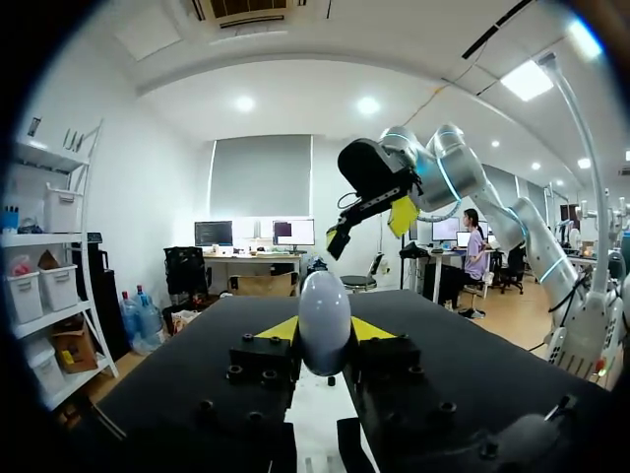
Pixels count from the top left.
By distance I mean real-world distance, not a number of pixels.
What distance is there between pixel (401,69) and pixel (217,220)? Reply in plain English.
Measured in 3D, the distance from pixel (401,69) to pixel (217,220) is 2.974 m.
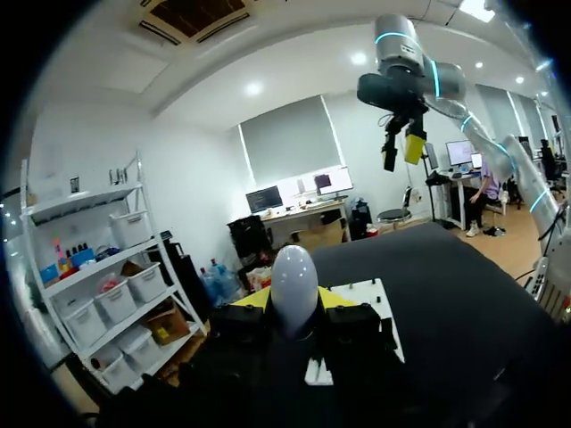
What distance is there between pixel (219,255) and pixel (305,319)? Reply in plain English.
Measured in 3D, the distance from pixel (219,255) to pixel (305,319) is 2.632 m.
